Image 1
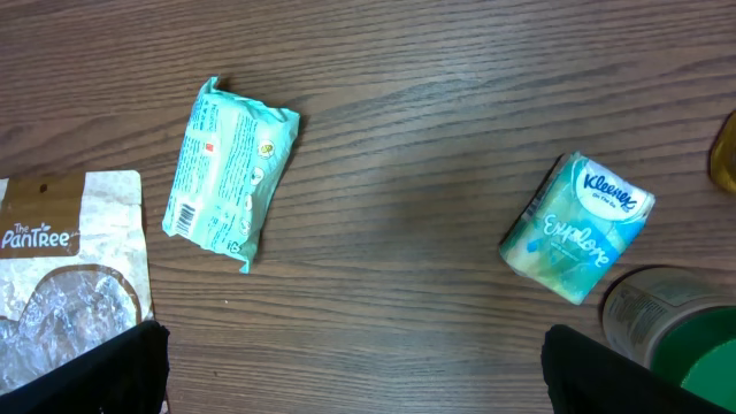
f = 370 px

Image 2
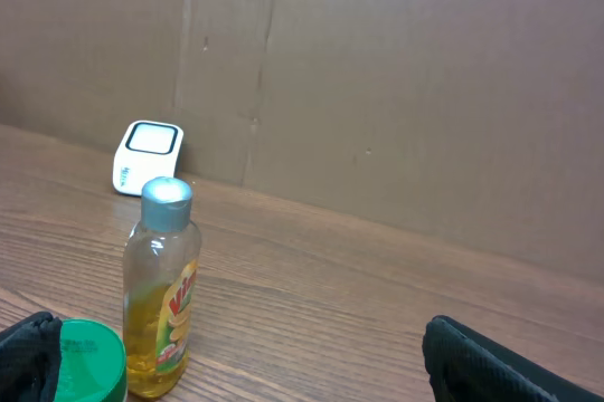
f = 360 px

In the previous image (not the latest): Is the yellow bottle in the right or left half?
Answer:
right
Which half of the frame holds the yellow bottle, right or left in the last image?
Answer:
left
